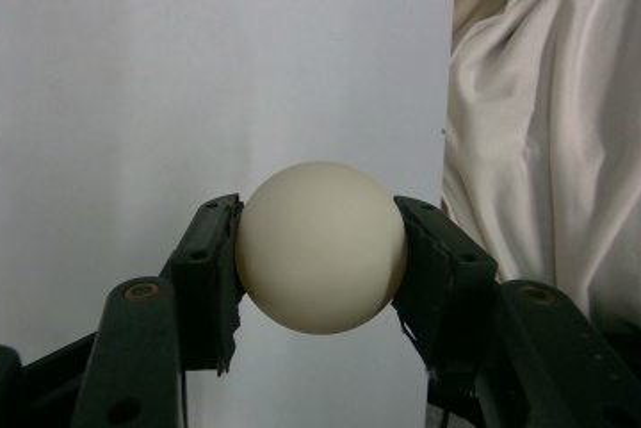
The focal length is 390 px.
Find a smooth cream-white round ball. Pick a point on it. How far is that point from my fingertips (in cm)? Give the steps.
Where the fingertips would meet: at (312, 240), depth ≈ 11.4 cm
Smooth cream-white round ball: at (319, 241), depth ≈ 7.0 cm
Ahead = object depth - fingertip depth = 7.0 - 11.4 = -4.4 cm
Right of the fingertips ≈ -0.2 cm
Down from the fingertips ≈ -0.3 cm
Total distance = √(ahead² + right² + down²) = √((-4.4)² + (-0.2)² + (-0.3)²) = 4.4 cm
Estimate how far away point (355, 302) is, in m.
0.073
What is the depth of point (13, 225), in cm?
17.9
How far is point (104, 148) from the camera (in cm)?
18.4
